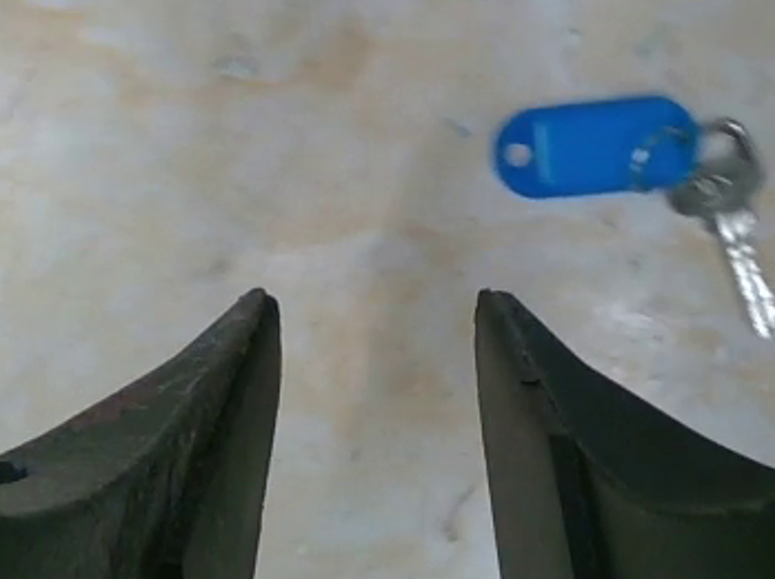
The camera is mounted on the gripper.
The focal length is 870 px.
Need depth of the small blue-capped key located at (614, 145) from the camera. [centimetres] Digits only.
20.6
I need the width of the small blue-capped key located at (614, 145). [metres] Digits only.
0.022
